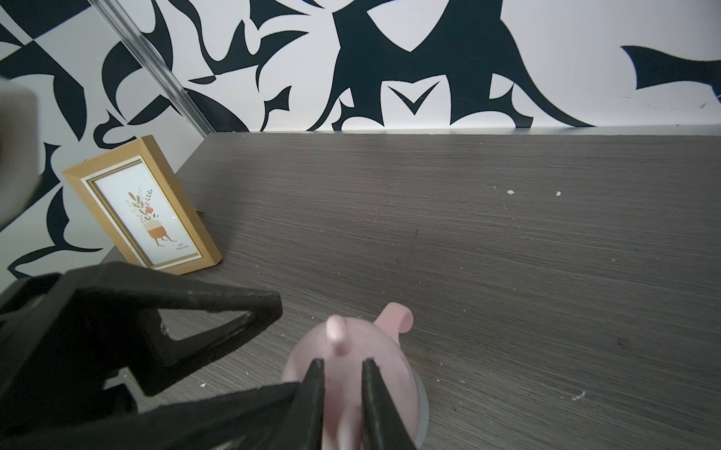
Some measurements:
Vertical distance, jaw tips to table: 190 millimetres
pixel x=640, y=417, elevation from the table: 0 millimetres
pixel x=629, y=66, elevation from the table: 70 millimetres
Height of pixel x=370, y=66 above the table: 107 millimetres
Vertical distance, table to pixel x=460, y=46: 115 millimetres
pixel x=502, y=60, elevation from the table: 92 millimetres
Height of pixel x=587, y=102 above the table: 31 millimetres
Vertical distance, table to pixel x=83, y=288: 234 millimetres
